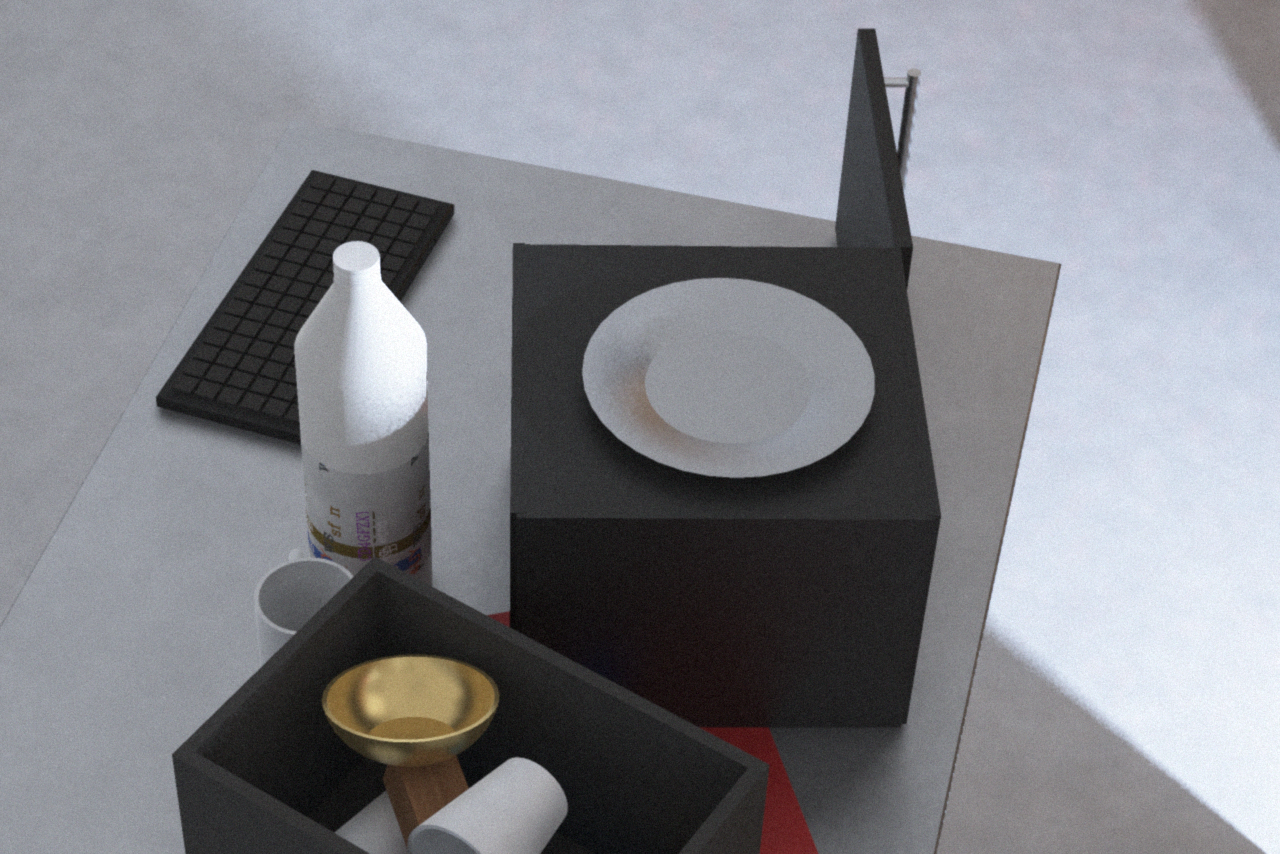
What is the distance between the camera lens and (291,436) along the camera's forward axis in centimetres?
202.4

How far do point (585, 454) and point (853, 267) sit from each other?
27.1 cm

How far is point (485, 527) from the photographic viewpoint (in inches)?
77.73

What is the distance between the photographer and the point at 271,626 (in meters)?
1.76

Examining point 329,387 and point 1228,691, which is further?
point 1228,691

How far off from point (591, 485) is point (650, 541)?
5.3 centimetres

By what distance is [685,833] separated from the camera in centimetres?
168.1

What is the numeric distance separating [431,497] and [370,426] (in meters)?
0.24

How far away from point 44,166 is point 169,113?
0.19 metres

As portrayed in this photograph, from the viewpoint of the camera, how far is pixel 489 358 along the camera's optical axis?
83.00 inches

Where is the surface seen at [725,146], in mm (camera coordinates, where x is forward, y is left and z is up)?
(3520, -114, 373)

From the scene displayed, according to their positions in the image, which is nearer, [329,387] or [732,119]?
[329,387]

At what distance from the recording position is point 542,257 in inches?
73.81

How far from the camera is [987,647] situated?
9.507 ft

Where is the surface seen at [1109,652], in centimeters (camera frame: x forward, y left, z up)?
(289.9, -51.5, -24.7)

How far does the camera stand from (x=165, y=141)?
3484 millimetres

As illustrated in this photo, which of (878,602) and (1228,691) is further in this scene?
(1228,691)

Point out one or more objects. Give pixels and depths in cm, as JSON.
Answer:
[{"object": "bowl", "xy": [410, 708], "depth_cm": 169.1}, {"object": "plate", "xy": [728, 377], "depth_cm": 178.6}]
